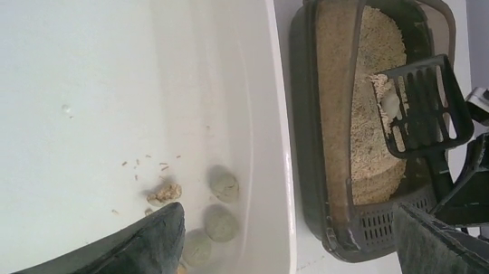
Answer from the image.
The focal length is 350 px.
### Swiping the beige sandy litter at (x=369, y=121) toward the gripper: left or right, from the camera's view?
left

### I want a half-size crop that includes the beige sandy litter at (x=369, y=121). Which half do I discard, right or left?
left

